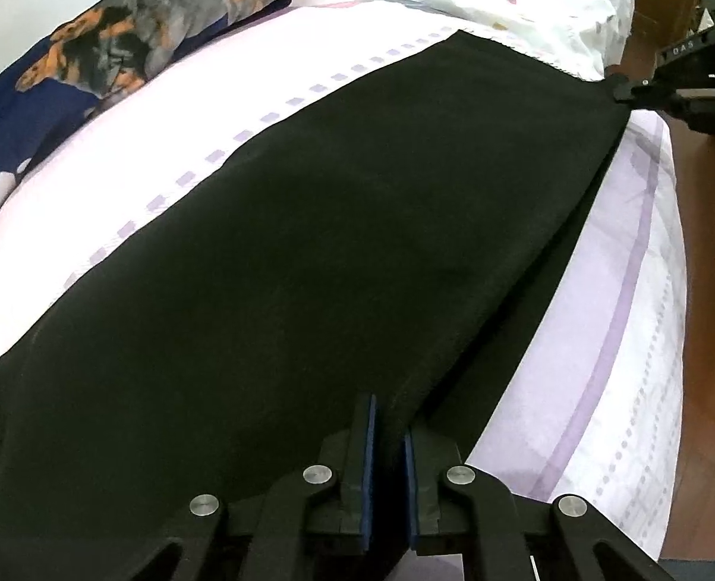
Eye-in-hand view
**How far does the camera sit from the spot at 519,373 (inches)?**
4.8in.

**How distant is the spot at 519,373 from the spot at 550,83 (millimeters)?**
242mm.

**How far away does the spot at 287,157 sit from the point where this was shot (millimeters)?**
185mm.

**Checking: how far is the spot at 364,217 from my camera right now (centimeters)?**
15.2cm.

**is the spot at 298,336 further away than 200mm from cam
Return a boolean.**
False

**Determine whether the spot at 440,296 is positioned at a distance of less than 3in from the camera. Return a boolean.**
False

